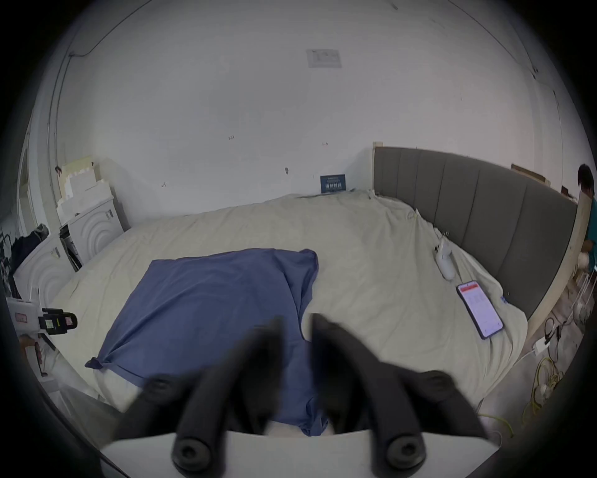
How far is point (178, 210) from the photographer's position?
118.6cm

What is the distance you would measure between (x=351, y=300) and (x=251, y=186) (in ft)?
3.383

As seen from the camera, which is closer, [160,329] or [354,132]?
[160,329]

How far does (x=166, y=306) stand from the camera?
370 mm

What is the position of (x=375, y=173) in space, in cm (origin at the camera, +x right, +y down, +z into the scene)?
(48.7, -42.1, 101.1)

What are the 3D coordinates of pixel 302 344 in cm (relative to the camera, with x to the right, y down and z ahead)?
(0.6, 19.3, 28.9)

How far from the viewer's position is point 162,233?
83.8 centimetres

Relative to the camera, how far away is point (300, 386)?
0.725 feet

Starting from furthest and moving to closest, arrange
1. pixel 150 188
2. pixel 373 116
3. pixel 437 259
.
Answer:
pixel 150 188, pixel 373 116, pixel 437 259

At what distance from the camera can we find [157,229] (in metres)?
0.920

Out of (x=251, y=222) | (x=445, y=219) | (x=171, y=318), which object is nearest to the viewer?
(x=171, y=318)

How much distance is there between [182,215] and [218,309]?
1.171 m

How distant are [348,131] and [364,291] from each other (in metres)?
1.065

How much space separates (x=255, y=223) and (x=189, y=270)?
14.43 inches

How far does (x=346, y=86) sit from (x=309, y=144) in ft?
1.634

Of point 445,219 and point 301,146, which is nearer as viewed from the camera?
point 445,219

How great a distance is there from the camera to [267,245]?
1.979 feet

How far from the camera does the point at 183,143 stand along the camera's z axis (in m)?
0.957

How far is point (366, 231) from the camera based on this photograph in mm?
594

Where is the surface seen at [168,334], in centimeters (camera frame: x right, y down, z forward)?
(-30.5, 22.1, 30.0)

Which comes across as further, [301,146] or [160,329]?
[301,146]

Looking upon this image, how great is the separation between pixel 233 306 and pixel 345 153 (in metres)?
1.127

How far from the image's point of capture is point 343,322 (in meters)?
0.325
